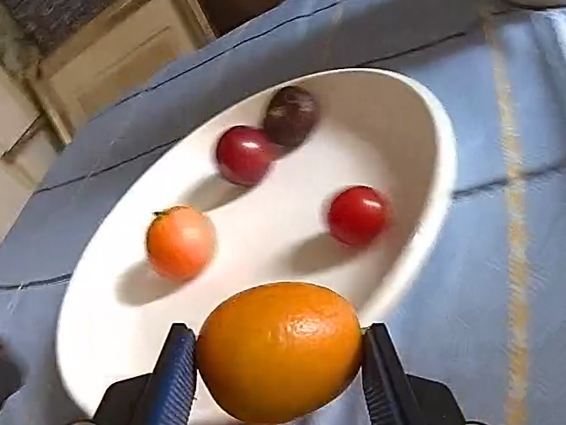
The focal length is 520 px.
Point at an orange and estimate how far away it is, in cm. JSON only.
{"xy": [279, 349], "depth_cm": 11.2}
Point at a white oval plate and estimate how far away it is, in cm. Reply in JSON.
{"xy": [382, 132], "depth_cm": 29.4}
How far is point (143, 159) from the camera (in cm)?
53.0
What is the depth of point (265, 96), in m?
0.374
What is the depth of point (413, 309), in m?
0.219
